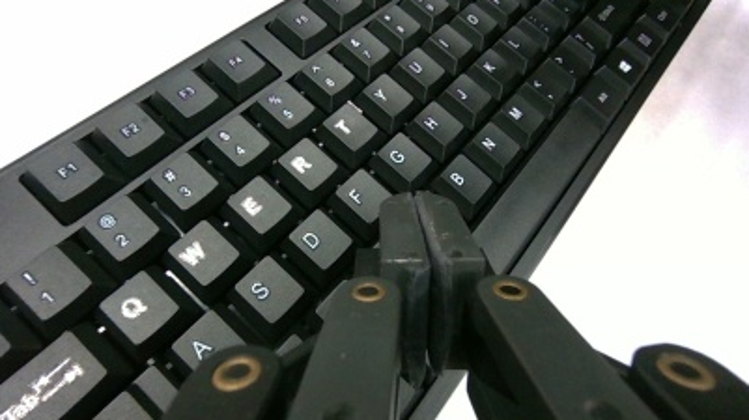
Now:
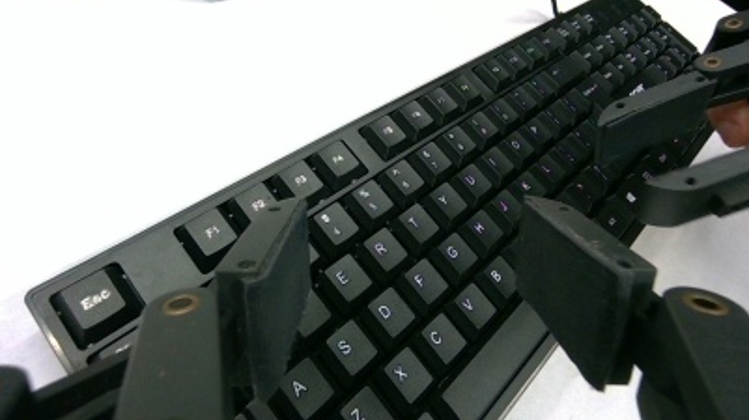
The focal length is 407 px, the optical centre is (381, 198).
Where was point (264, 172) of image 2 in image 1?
[141, 90]
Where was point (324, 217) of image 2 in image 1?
[222, 135]
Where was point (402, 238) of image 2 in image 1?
[329, 147]
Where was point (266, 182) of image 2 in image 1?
[142, 102]
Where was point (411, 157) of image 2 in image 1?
[337, 49]
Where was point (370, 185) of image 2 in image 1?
[283, 89]
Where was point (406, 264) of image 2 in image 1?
[336, 178]
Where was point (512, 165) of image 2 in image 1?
[470, 44]
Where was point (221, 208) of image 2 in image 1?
[83, 141]
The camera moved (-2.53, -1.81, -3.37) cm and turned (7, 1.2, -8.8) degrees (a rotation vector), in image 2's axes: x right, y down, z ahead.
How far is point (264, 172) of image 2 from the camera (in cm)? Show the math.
In image 1: (141, 90)
Lens distortion: small
With the camera's turn undone = (141, 90) rotated by (-7, -1.2, 8.8) degrees = (152, 106)
Parallax in x = 152 − 264 = -112 px
Pixels from centre = 152 − 381 = -229 px
Depth = (focal length × move right − pixels from centre × move ahead) ÷ parallax = (407 × (-2.53) − (-229) × (-3.37)) ÷ (-112) = (-1029.71 − 771.73) ÷ (-112) = -1801.44 ÷ (-112) = 16.1 cm
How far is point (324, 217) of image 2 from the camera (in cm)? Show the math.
In image 1: (222, 135)
Lens distortion: small
With the camera's turn undone = (222, 135) rotated by (-7, -1.2, 8.8) degrees = (222, 161)
Parallax in x = 222 − 324 = -102 px
Pixels from centre = 222 − 381 = -159 px
Depth = (focal length × move right − pixels from centre × move ahead) ÷ parallax = (407 × (-2.53) − (-159) × (-3.37)) ÷ (-102) = (-1029.71 − 535.83) ÷ (-102) = -1565.54 ÷ (-102) = 15.3 cm
